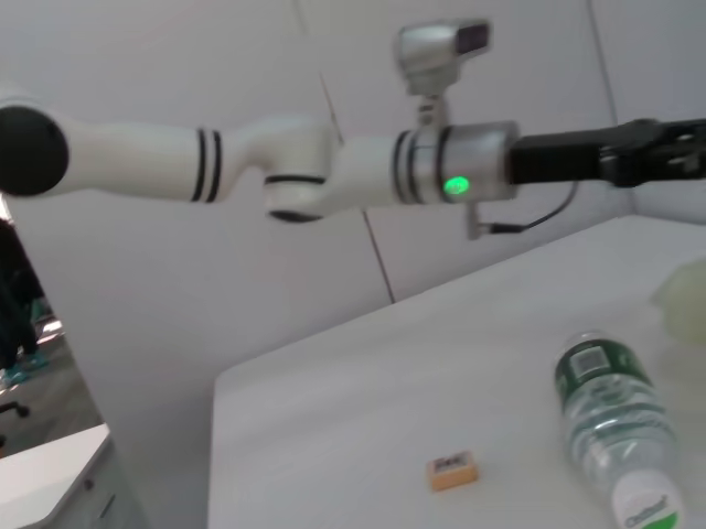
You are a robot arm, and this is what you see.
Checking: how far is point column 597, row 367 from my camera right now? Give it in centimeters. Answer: 42.2 centimeters
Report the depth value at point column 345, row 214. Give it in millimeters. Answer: 881 millimeters
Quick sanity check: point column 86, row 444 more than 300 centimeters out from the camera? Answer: No
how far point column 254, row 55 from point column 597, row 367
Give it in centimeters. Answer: 57.5 centimeters
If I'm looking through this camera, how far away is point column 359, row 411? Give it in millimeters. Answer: 617 millimeters
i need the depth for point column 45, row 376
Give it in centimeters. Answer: 347.0 centimeters
